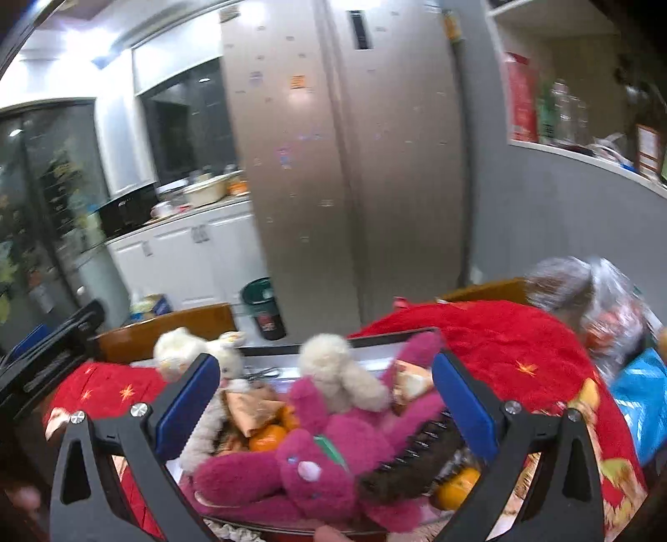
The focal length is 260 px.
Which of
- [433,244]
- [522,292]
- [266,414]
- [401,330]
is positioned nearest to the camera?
[266,414]

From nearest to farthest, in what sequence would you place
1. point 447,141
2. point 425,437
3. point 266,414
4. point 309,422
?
point 425,437 → point 309,422 → point 266,414 → point 447,141

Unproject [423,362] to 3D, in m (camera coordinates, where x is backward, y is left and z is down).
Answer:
(-0.246, -0.102, 0.088)

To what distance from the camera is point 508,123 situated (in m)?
0.584

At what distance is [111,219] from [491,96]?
2.254 metres

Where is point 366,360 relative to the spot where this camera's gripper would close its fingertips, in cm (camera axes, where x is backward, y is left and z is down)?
(-16.2, -4.5, 6.1)

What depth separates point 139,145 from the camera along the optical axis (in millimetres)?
1396

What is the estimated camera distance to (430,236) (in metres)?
1.034

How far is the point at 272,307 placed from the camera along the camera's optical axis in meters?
1.357

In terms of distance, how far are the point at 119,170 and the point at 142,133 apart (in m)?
0.376

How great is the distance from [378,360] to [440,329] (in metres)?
0.086

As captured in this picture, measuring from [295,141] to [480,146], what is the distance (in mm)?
728

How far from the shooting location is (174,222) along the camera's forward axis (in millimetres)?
1379

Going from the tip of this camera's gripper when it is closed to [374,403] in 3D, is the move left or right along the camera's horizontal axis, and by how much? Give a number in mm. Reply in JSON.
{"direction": "right", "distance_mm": 39}

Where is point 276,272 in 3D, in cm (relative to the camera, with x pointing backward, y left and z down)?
(-112.2, 22.3, -2.9)

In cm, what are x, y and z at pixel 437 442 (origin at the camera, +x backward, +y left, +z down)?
(-14.5, -8.0, 11.9)

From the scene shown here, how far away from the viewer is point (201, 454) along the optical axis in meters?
0.152

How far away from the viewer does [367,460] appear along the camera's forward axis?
145mm

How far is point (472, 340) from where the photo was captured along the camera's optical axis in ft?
0.905

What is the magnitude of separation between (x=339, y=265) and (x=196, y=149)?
1460 mm

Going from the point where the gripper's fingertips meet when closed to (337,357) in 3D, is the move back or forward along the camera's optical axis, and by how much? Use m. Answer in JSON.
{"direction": "forward", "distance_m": 0.086}

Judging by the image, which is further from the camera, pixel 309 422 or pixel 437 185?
pixel 437 185

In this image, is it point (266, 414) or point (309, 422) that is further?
point (266, 414)

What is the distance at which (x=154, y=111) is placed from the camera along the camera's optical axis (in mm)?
1374

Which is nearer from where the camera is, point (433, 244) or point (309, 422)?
point (309, 422)

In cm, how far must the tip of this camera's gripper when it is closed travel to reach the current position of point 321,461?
9.4

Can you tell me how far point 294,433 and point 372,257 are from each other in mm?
959
